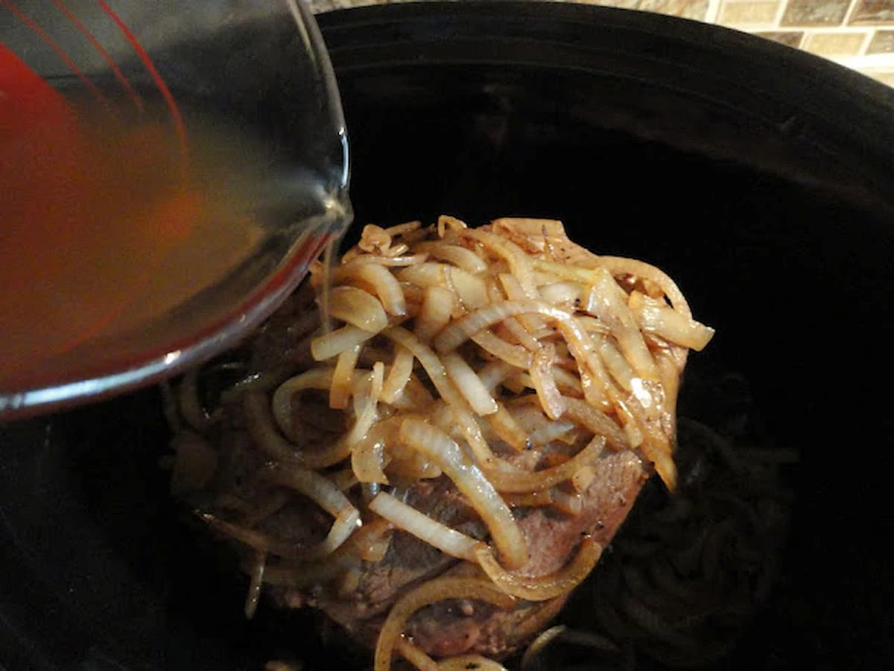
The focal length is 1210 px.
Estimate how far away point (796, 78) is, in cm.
68.2
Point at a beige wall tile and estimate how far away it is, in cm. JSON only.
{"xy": [835, 44], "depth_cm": 96.1}
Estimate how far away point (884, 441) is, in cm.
64.7
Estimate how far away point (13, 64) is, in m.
0.635
